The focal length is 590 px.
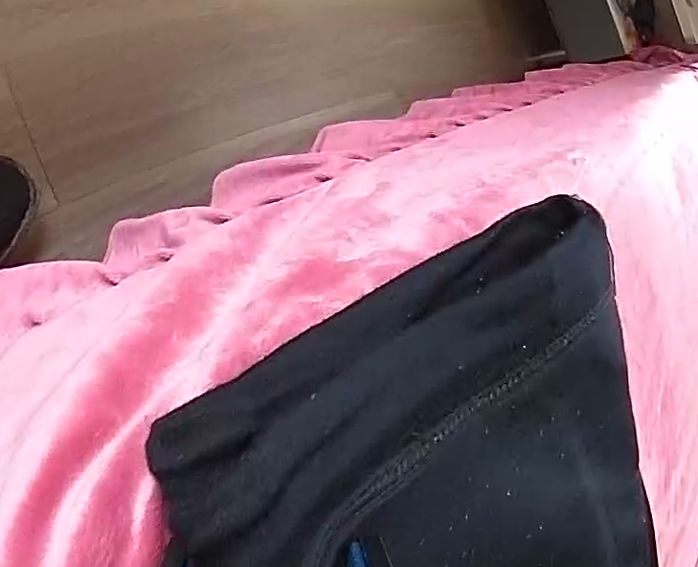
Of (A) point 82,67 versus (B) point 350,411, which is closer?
(B) point 350,411

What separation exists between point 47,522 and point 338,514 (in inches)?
2.43

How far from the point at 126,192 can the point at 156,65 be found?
0.16 meters

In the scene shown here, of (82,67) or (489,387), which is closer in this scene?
(489,387)

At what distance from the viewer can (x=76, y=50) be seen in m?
0.54

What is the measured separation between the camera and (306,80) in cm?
79.3

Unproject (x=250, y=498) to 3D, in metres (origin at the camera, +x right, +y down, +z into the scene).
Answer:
(-0.019, 0.042, 0.110)

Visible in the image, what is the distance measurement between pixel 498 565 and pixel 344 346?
80 millimetres

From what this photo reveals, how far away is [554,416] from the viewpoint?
18.0cm

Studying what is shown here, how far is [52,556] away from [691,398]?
521 mm

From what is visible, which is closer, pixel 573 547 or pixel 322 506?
pixel 322 506

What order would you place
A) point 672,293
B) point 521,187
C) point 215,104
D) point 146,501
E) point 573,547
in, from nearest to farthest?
point 146,501, point 573,547, point 521,187, point 672,293, point 215,104

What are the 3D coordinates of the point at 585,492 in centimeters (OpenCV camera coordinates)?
(8.7, 7.1, 19.2)

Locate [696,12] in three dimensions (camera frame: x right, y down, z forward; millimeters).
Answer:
(1002, -817, 1354)

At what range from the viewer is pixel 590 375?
196 mm

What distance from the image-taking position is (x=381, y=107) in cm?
91.4

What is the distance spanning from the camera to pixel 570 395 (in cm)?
18.7

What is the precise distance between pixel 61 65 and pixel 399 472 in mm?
569

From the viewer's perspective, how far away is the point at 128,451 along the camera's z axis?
0.387ft

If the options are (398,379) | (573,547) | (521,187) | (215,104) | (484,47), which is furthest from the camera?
(484,47)

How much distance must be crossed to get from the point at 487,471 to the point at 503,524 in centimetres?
1.9

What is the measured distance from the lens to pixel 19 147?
0.49 meters

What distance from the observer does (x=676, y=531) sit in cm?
43.8
